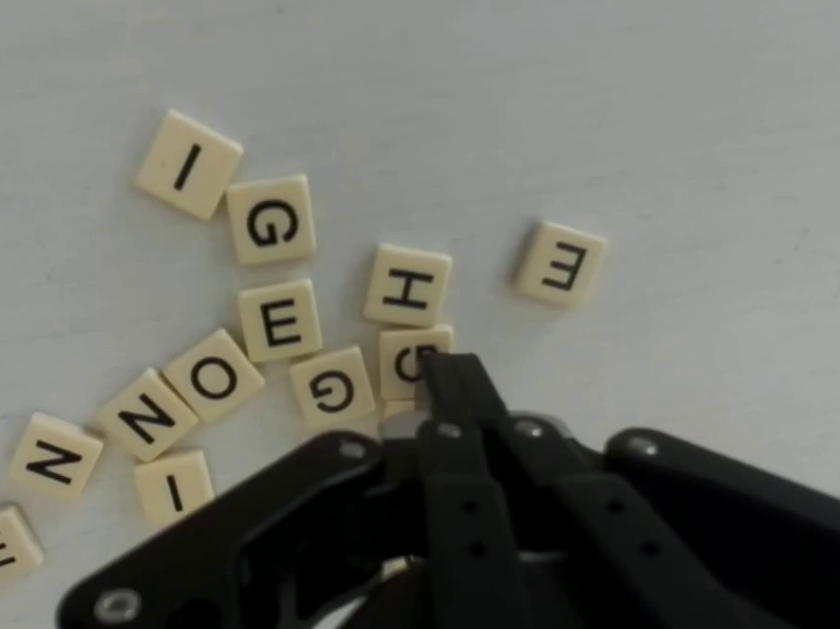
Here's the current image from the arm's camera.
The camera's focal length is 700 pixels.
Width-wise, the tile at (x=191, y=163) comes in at 0.018 m.
